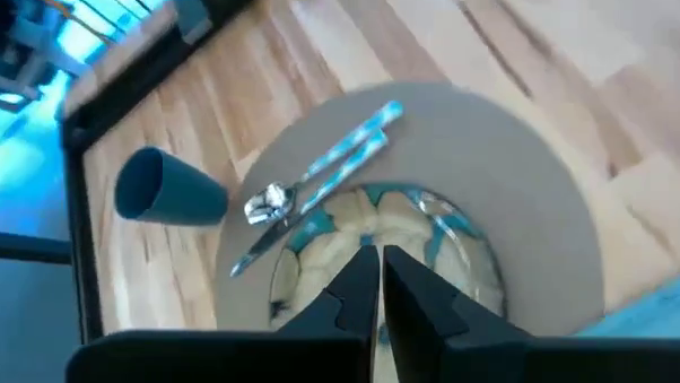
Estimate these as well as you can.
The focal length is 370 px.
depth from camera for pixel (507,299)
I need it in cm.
Close to 29.0 centimetres.
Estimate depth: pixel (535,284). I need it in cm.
Approximately 28.5 centimetres.
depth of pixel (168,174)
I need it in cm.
Around 38.7 centimetres.
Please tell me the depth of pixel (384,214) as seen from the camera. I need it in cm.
Maybe 34.9 centimetres.
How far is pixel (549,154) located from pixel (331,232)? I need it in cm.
roughly 21.0 centimetres
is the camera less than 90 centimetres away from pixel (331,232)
Yes
